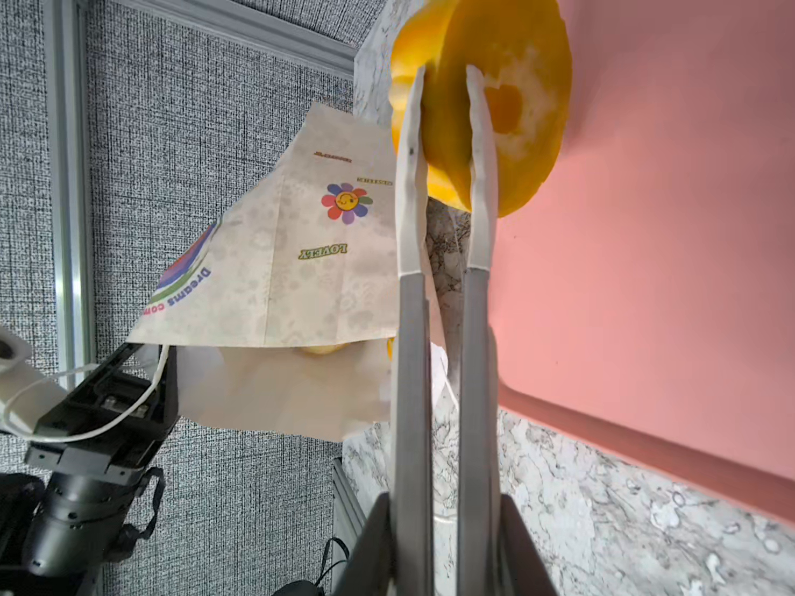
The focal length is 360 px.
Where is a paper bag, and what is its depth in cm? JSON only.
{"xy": [284, 281], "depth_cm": 27.9}
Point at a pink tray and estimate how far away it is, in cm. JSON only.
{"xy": [736, 278], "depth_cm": 14.0}
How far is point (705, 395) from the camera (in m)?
0.15
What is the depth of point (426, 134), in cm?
12.4
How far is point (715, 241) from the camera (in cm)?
14.6
